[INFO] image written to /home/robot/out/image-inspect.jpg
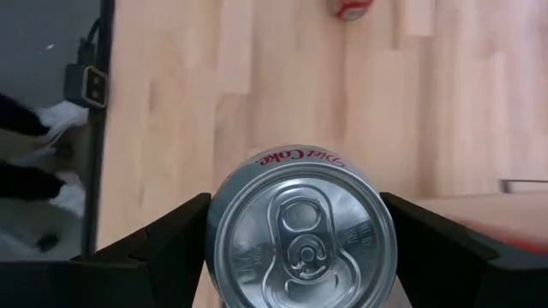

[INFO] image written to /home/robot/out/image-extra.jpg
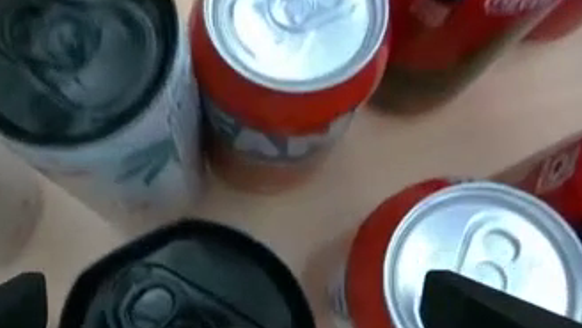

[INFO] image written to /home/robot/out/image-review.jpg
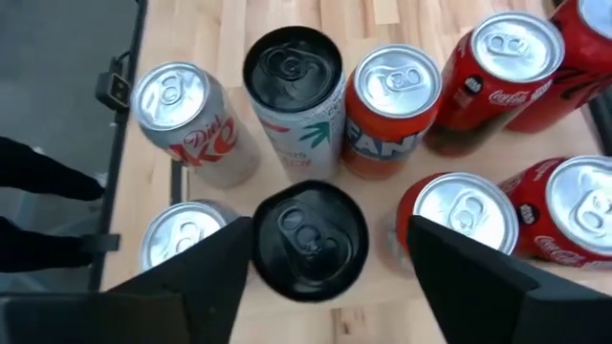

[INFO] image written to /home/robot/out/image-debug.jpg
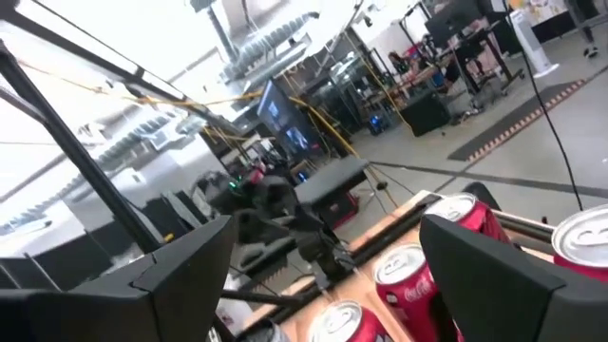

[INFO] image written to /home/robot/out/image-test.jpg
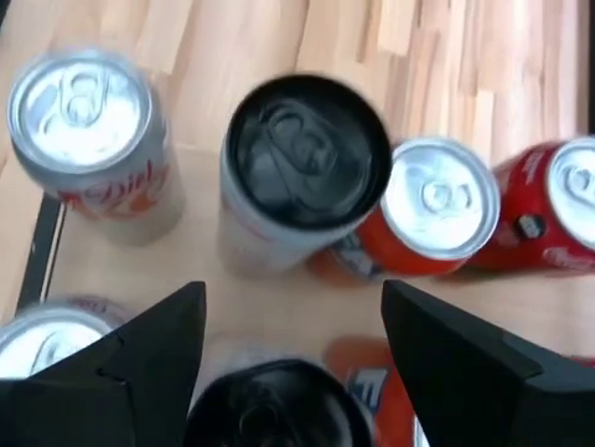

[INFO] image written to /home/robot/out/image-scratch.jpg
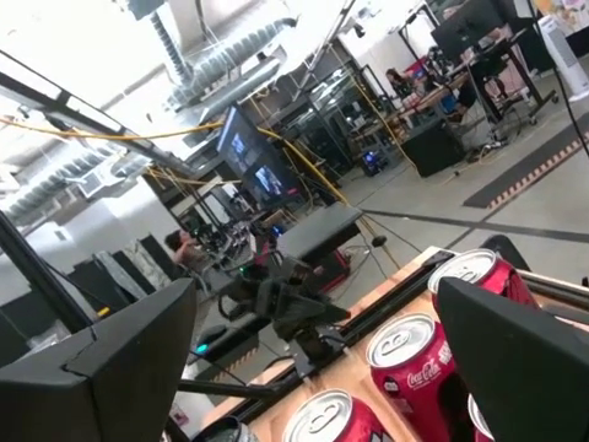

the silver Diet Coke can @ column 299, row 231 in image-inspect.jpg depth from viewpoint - 0.080 metres.
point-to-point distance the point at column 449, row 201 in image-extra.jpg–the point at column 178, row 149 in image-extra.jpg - 0.078 metres.
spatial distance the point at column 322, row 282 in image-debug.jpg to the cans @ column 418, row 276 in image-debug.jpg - 0.688 metres.
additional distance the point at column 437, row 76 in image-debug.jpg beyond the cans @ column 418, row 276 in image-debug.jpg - 4.835 metres.
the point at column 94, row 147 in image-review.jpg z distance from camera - 1.481 metres.
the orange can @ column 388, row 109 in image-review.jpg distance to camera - 0.193 metres.
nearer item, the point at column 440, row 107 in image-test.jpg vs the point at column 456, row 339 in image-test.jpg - The point at column 456, row 339 in image-test.jpg.
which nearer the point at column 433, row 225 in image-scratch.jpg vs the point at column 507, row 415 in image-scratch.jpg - The point at column 507, row 415 in image-scratch.jpg.
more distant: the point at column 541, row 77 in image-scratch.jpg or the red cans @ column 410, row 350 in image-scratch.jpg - The point at column 541, row 77 in image-scratch.jpg.
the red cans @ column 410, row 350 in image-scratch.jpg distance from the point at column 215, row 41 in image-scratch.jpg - 5.313 metres.
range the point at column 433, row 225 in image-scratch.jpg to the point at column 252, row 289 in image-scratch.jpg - 3.296 metres.
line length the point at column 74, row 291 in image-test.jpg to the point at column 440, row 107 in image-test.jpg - 0.456 metres.
